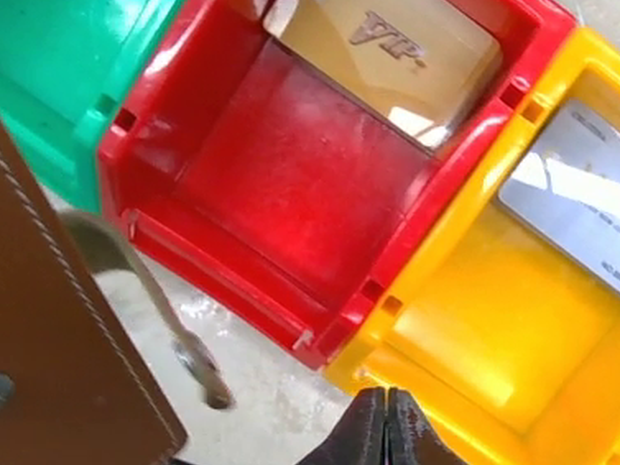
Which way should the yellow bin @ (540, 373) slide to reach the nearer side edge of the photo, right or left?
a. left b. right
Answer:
b
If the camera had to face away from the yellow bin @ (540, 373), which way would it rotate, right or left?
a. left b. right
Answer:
a
